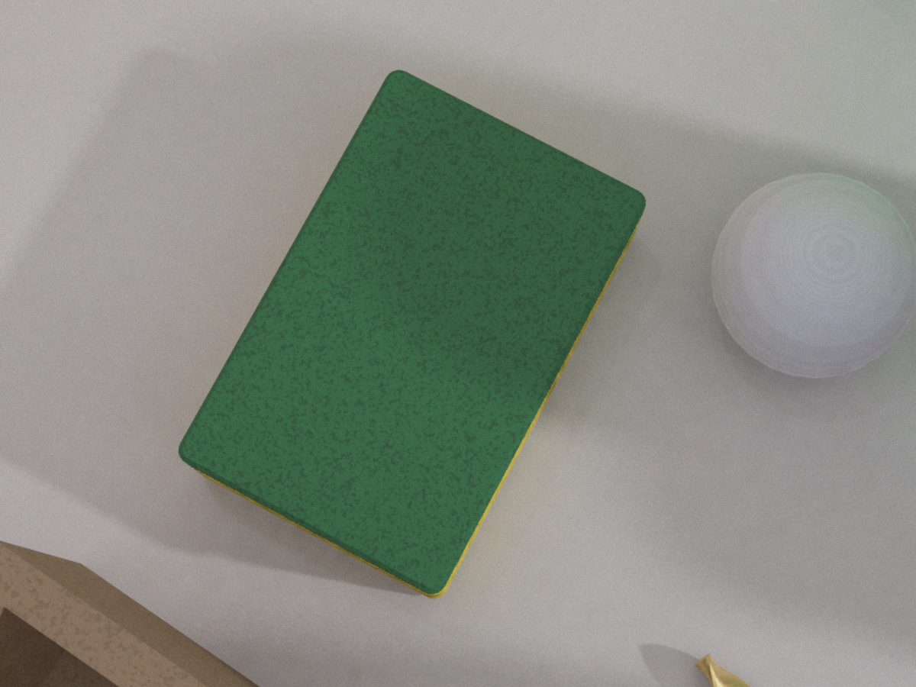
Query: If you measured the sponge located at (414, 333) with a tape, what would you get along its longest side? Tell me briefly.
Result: Around 93 mm long.
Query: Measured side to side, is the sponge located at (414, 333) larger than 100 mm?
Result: no
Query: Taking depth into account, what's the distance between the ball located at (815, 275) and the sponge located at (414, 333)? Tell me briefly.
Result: The distance is about 81 mm.
